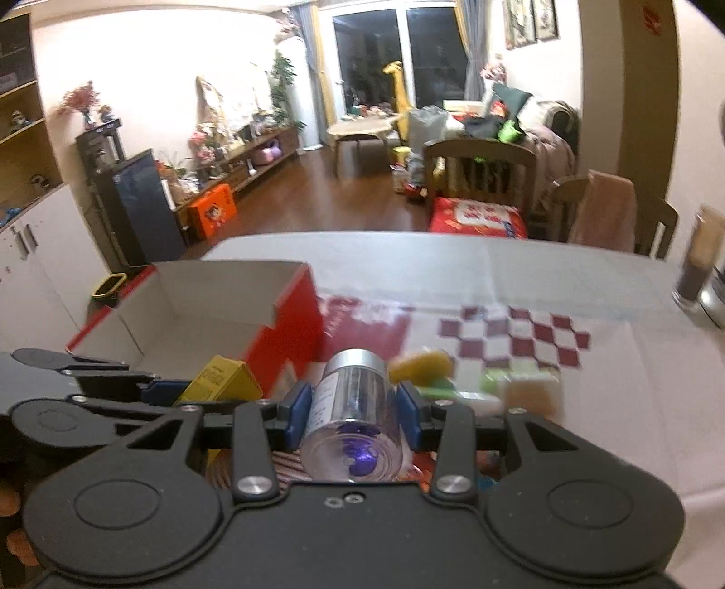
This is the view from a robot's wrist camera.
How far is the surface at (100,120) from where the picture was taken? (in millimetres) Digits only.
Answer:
1611
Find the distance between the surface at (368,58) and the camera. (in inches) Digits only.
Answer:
146.5
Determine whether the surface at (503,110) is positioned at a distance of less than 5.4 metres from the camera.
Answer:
yes
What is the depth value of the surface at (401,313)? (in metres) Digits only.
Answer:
0.458
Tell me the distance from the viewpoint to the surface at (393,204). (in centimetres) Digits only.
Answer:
256.4
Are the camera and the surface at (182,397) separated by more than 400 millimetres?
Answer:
no
